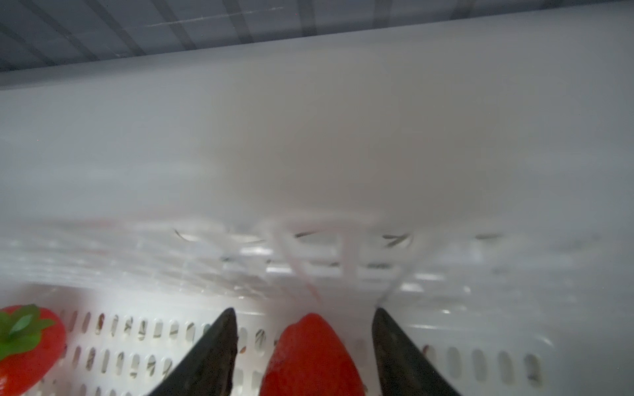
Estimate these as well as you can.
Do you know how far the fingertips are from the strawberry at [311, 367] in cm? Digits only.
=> 1.9
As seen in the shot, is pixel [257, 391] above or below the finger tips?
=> below
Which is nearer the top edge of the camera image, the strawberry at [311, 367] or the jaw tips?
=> the jaw tips
